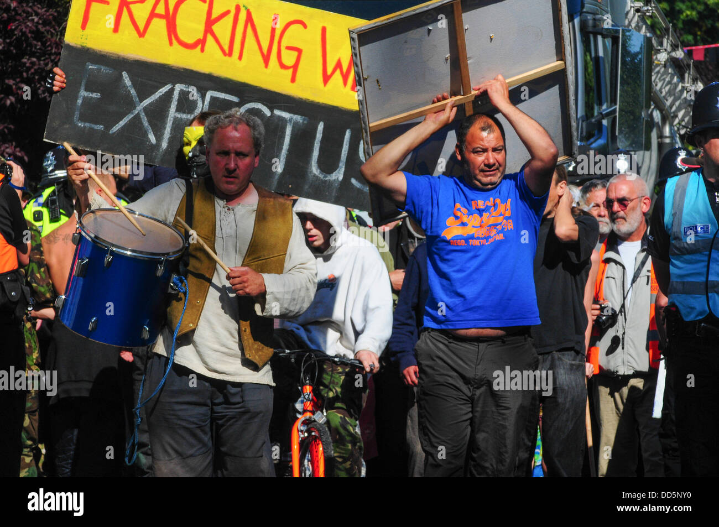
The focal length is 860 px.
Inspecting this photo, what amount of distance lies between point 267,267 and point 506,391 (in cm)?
146

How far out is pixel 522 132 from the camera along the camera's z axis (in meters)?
4.47

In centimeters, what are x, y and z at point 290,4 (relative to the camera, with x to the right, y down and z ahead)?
(-50, -186, 621)

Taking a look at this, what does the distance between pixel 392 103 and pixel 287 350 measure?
1726 mm

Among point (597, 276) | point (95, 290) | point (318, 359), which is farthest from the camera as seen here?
point (597, 276)

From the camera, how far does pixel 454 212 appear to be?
466 cm

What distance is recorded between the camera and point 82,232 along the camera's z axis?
4414 mm

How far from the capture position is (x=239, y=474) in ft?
15.3

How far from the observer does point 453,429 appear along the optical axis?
4.54 m

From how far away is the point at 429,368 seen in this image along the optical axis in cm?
463

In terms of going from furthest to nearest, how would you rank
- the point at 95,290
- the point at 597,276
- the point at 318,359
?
the point at 597,276
the point at 318,359
the point at 95,290

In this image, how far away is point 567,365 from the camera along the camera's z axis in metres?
5.65

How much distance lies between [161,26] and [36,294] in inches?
88.1

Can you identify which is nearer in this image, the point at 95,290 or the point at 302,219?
the point at 95,290

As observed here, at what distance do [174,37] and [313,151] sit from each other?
4.02 feet

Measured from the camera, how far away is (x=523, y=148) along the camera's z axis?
502cm

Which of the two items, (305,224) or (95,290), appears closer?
(95,290)

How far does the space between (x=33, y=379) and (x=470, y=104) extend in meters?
3.82

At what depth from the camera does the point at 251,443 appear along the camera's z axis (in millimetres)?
4672

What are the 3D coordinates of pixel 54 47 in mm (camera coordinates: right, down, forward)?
(-3026, -2145, 8570)

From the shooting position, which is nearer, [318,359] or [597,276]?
[318,359]

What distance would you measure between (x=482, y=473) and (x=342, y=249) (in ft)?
7.69

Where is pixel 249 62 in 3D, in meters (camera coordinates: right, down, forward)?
(-0.77, -1.42, 6.09)
